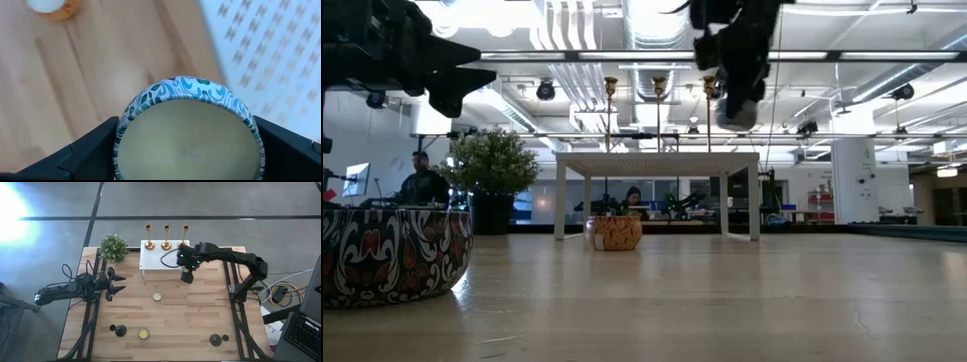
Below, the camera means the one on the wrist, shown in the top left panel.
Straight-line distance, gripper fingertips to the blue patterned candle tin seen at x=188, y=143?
The fingertips are 3.1 cm from the blue patterned candle tin seen at x=188, y=143.
